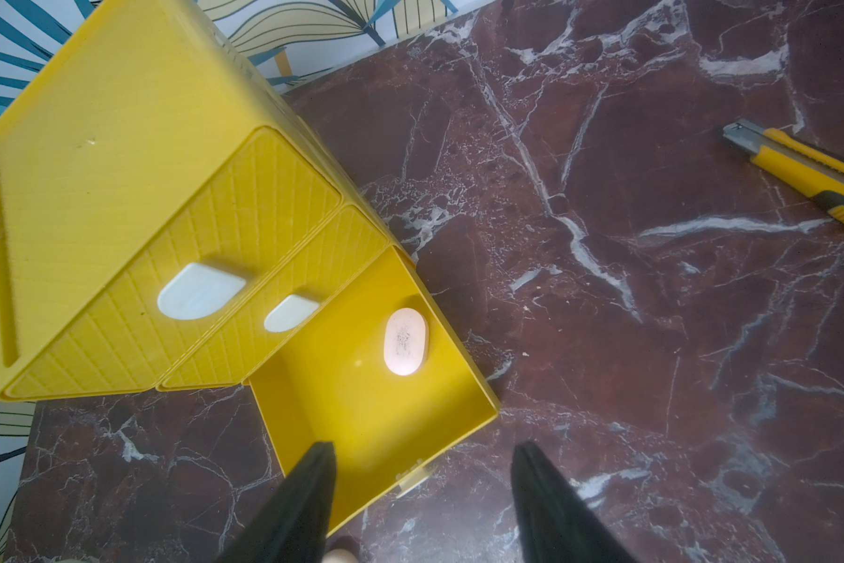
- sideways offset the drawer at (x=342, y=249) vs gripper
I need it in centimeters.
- 6.1 centimeters to the left
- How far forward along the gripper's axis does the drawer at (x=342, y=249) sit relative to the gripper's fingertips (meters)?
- 0.162 meters
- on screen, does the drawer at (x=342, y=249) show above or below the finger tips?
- above
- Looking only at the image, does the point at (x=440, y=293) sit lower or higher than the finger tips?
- higher
